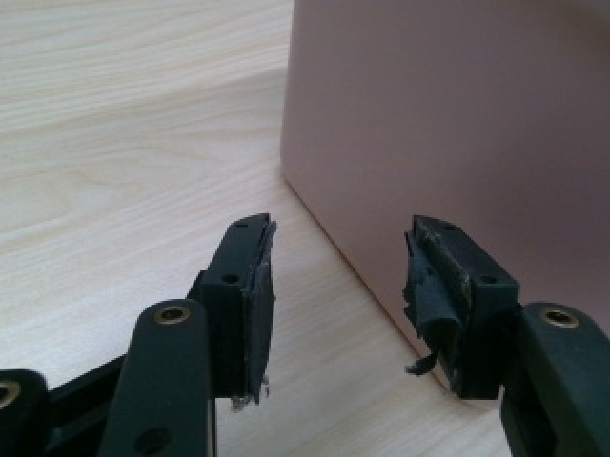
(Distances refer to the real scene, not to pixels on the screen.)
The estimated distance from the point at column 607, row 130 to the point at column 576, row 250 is 2.8 cm.
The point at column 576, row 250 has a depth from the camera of 9.7 cm.
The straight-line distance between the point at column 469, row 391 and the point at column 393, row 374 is 8.0 cm.
